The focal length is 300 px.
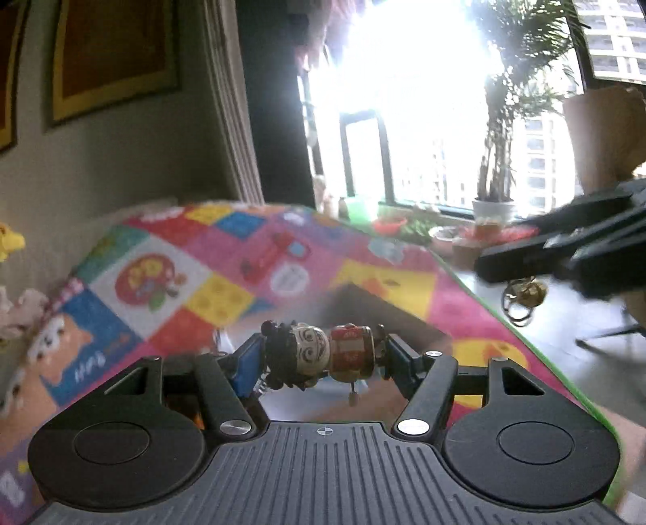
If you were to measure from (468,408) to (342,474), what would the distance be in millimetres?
271

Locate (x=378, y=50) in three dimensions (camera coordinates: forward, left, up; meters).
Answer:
(2.110, -0.484, 1.848)

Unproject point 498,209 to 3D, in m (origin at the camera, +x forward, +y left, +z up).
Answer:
(1.469, -0.987, 0.304)

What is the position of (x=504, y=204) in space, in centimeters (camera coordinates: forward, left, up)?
(145.1, -102.2, 33.4)

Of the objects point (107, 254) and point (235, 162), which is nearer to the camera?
point (107, 254)

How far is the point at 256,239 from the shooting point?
2.084 feet

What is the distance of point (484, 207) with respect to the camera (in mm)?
1516

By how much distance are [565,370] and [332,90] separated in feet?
10.295

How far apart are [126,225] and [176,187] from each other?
67.2 cm

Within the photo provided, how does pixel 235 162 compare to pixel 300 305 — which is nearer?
pixel 300 305

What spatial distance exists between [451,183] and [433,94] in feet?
2.369

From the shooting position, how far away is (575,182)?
1266mm

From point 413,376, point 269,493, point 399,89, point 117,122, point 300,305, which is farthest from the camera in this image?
point 399,89

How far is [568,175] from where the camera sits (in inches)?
51.07

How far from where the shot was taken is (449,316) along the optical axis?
0.412m

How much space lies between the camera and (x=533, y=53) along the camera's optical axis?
1000 millimetres

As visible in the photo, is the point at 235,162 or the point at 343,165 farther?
the point at 343,165

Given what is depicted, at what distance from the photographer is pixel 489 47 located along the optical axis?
1.208 meters

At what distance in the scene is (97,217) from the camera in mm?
1058

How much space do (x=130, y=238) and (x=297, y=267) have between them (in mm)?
395

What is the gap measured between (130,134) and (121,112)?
12.7 cm

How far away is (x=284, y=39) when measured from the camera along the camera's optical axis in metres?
1.252

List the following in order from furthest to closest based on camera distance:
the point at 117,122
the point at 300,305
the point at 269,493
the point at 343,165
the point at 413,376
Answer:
the point at 343,165 → the point at 117,122 → the point at 300,305 → the point at 413,376 → the point at 269,493
